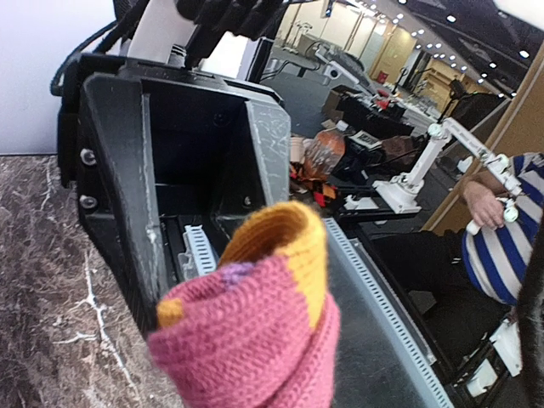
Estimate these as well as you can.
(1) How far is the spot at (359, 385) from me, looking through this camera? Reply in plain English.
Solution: Seen from the camera, the spot at (359, 385) lies at a depth of 44 cm.
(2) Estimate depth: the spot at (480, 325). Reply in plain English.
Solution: Looking through the camera, the spot at (480, 325) is about 66 cm away.
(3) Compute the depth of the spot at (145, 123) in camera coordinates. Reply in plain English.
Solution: The spot at (145, 123) appears at a camera distance of 8 cm.
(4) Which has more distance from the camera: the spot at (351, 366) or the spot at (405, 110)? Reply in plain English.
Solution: Of the spot at (405, 110) and the spot at (351, 366), the one farther from the camera is the spot at (405, 110).
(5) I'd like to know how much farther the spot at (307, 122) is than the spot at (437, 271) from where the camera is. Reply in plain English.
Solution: With the spot at (437, 271) set to zero depth, the spot at (307, 122) sits at 241 cm.
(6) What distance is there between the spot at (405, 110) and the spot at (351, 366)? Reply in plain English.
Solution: The distance of the spot at (405, 110) from the spot at (351, 366) is about 374 cm.
